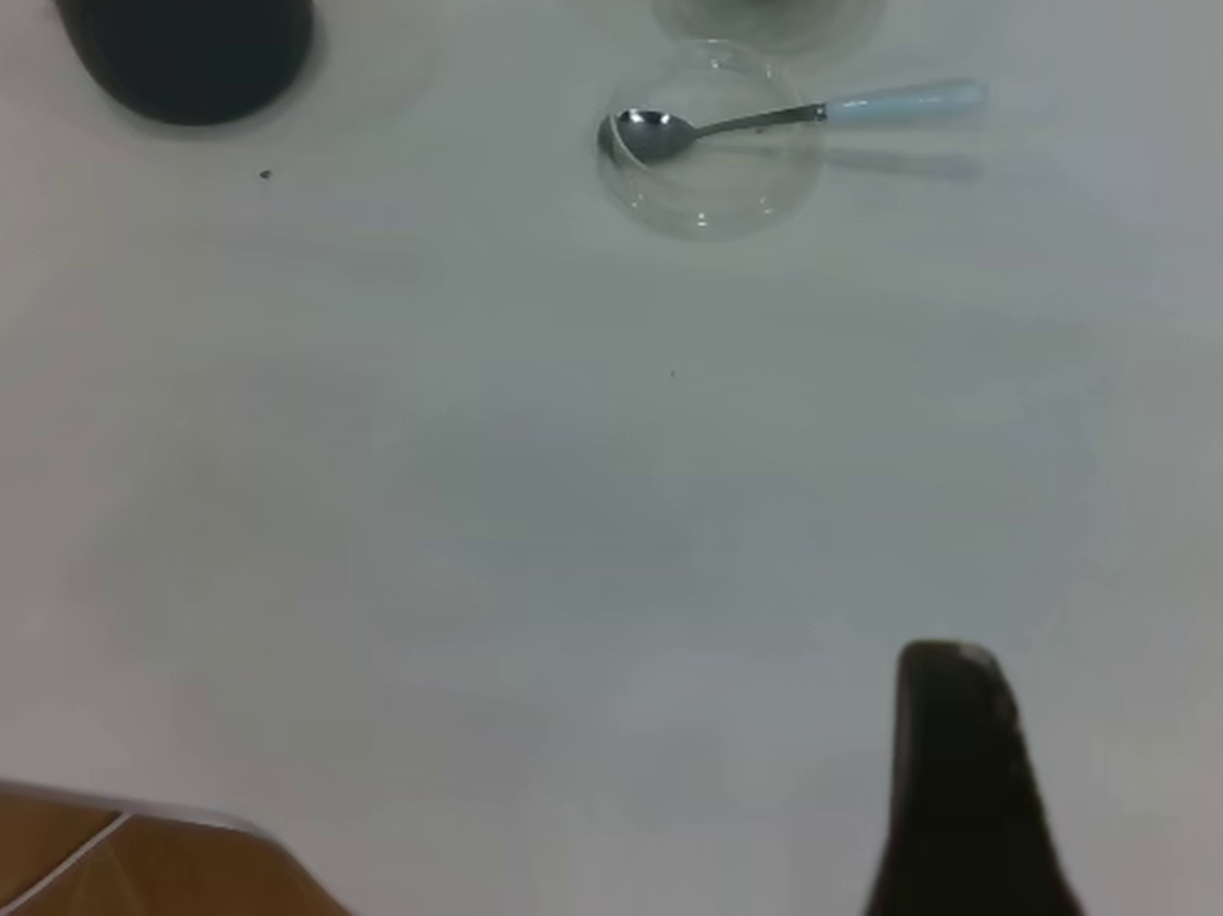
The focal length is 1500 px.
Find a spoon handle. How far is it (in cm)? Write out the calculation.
Location: (932, 100)
Endpoints: (825, 116), (987, 93)
Apparent span = √((987 − 825)² + (116 − 93)²) = 164 px
True span ≈ 6.5 cm
Depth = focal length × true span / apparent span = 1500 × 6.5 / 164 = 59.5 cm
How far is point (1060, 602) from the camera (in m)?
0.490
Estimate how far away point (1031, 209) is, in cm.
57.2
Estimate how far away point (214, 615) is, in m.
0.501
